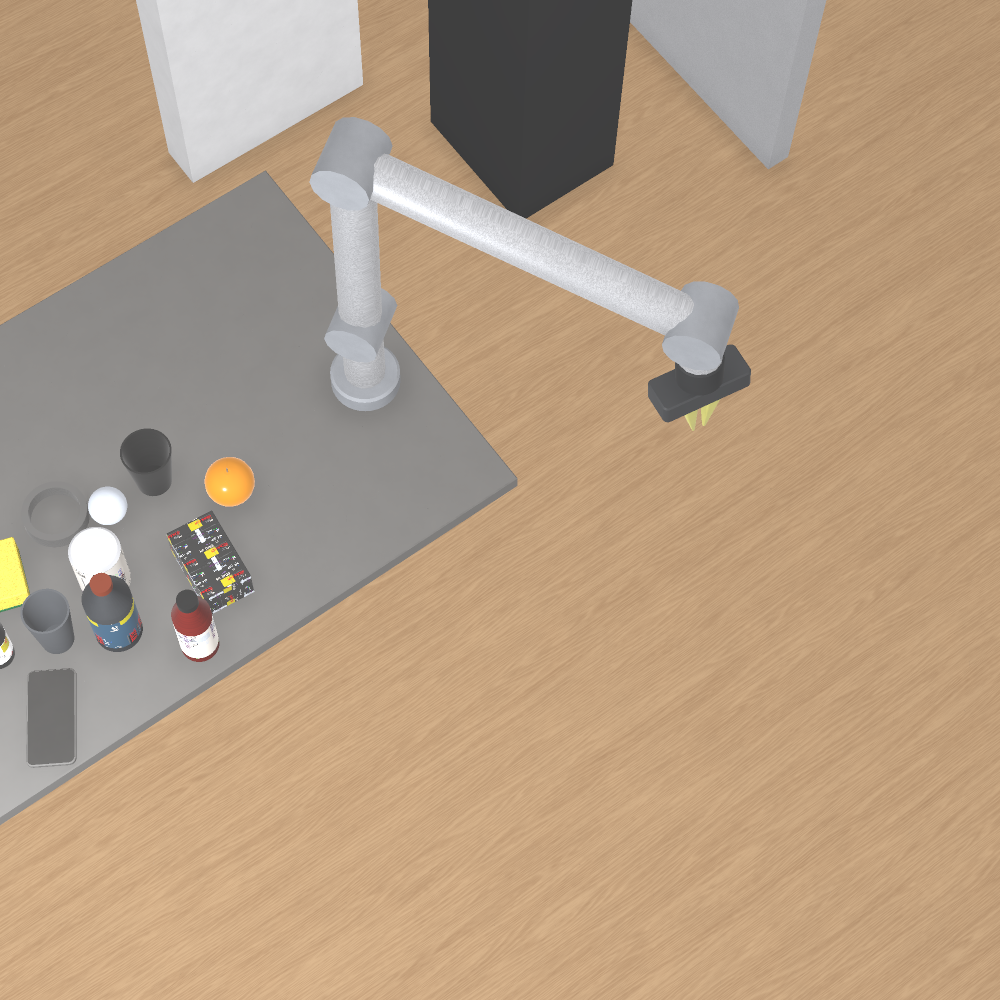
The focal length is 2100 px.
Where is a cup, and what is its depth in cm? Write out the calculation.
Position in the image: (49, 620)
Opposite edges: (40, 590), (53, 653)
Apparent span = √((53 - 40)² + (653 - 590)²) = 64 px
Physical span ≈ 9.4 cm
Depth = focal length · physical span / apparent span = 2100 · 9.4 / 64 = 308.4 cm
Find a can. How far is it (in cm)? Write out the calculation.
Position in the image: (97, 555)
Opposite edges: (73, 568), (122, 552)
Apparent span = √((122 - 73)² + (568 - 552)²) = 52 px
Physical span ≈ 7.2 cm
Depth = focal length · physical span / apparent span = 2100 · 7.2 / 52 = 290.8 cm
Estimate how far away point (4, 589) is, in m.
3.003
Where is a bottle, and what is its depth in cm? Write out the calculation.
Position in the image: (194, 626)
Opposite edges: (176, 631), (213, 619)
Apparent span = √((213 - 176)² + (631 - 619)²) = 39 px
Physical span ≈ 5.3 cm
Depth = focal length · physical span / apparent span = 2100 · 5.3 / 39 = 285.4 cm
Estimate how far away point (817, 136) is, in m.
4.460
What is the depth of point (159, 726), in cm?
386.7
